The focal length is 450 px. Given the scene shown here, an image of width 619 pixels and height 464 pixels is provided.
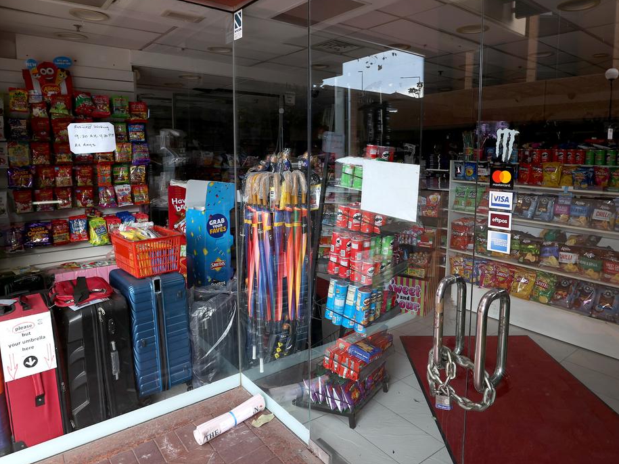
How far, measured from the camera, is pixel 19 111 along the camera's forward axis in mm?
3364

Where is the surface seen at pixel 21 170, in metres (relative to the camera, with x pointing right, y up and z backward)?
(-2.11, 0.45, -3.39)

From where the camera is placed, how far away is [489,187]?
5.66ft

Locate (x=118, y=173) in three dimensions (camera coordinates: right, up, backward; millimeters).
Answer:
(-1551, 475, -3745)

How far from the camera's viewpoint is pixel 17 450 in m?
2.62

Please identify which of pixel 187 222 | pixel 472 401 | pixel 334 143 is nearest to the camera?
pixel 472 401

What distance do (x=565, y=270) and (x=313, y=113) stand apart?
1572 mm

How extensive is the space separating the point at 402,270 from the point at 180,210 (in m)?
2.42

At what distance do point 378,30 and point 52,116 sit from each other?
2519mm

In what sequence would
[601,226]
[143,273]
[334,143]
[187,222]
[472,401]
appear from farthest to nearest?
[187,222] > [143,273] > [334,143] > [472,401] > [601,226]

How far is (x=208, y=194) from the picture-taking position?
3.60 metres

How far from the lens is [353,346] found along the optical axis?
8.57ft

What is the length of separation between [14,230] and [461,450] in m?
3.35

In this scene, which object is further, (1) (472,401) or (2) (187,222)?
(2) (187,222)

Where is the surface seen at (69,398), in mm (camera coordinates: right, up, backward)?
(-1450, -1009, -2770)

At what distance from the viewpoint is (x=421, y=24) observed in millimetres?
1920

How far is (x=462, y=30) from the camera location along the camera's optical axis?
1731mm

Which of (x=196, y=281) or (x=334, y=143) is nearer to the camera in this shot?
(x=334, y=143)

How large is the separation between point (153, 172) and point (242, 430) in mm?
2293

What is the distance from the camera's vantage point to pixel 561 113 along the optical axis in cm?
153

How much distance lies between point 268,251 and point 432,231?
1342 millimetres

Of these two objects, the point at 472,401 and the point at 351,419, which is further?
the point at 351,419

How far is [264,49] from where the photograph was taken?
3282 mm
